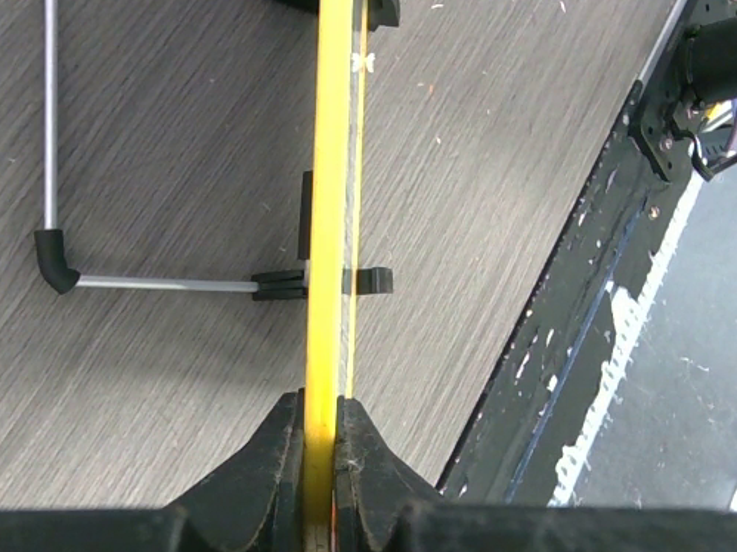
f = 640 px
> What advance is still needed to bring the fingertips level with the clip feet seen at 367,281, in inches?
About 5.7in.
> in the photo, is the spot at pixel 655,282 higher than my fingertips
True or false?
True.
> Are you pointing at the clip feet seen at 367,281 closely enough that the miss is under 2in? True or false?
False.
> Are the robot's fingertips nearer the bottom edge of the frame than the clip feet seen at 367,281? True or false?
True.
